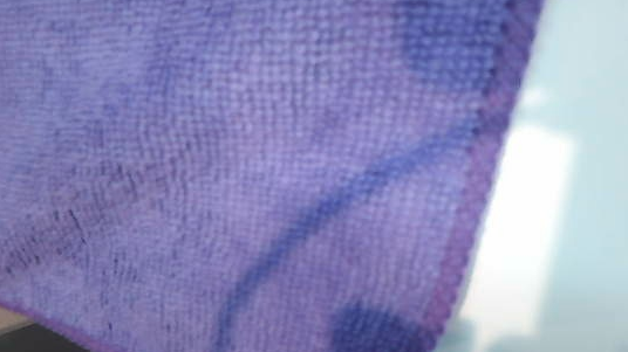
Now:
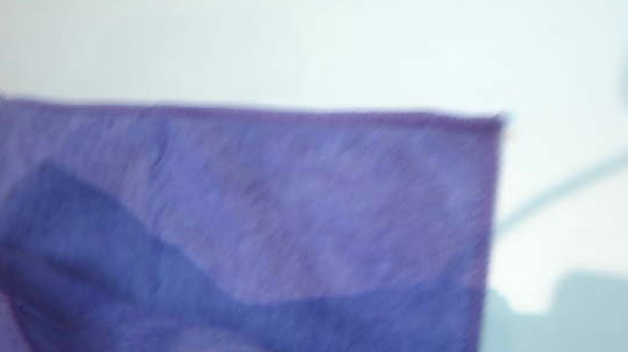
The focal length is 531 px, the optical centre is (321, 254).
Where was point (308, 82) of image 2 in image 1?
out of view
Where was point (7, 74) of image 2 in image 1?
out of view
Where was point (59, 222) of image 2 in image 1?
out of view
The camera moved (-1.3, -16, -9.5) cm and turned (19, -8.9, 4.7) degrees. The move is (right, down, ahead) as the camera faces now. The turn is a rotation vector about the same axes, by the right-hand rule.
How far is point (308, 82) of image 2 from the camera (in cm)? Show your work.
Match in image 1: out of view, so can't triangulate
Depth ≈ 19.7 cm
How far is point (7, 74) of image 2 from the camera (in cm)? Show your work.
Match in image 1: out of view, so can't triangulate
Depth ≈ 31.3 cm
